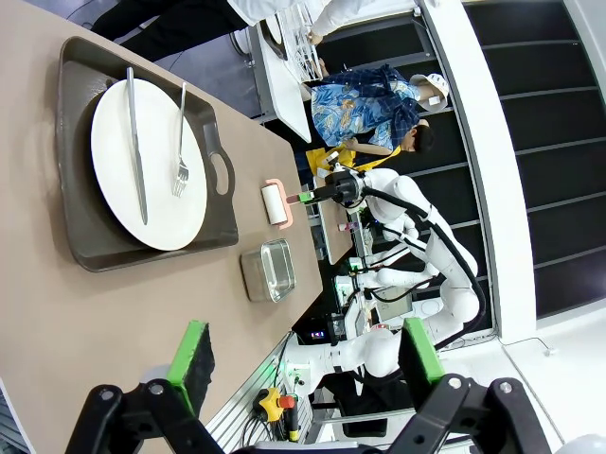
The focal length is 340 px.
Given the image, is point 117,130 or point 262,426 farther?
point 262,426

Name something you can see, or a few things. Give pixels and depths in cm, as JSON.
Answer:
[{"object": "tray", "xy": [80, 235], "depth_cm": 32.3}, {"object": "table", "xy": [57, 312], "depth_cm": 27.4}]

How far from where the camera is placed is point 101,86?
1.249 ft

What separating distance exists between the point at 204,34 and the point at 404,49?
4.272 metres

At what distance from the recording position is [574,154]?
3830 millimetres

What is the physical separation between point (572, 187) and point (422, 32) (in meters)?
3.163

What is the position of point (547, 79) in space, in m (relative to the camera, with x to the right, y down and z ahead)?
(3.640, -2.261, 3.801)

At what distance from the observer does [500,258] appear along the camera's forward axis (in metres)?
4.186

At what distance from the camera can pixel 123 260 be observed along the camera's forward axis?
0.362 meters

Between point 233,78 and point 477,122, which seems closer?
point 233,78

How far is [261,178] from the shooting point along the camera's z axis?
36.24 inches

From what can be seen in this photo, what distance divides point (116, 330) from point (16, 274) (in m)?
0.142

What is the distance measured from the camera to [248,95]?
322.3 cm

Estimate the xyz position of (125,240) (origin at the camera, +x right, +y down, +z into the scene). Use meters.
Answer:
(-0.219, 0.010, 0.390)

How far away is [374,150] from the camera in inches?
73.90

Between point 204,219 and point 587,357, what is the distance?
4606mm

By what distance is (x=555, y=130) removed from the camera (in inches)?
152.24

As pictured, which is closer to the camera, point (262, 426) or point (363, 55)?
point (262, 426)
